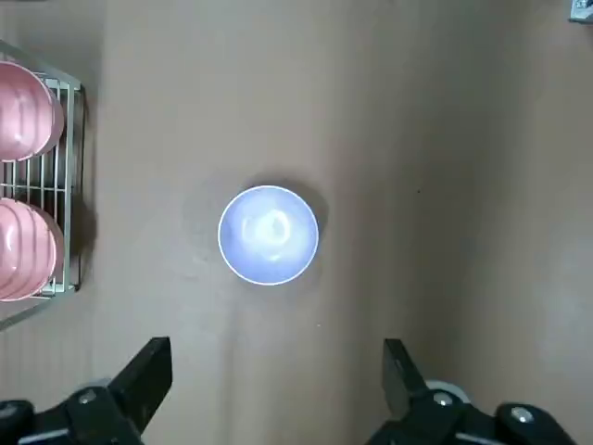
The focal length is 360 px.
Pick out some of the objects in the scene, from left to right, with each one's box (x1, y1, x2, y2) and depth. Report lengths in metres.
- pink bowl: [0, 62, 64, 161], 0.492 m
- metal dish rack: [0, 40, 84, 331], 0.525 m
- pink bowl: [0, 198, 64, 301], 0.509 m
- blue bowl: [218, 185, 319, 286], 0.533 m

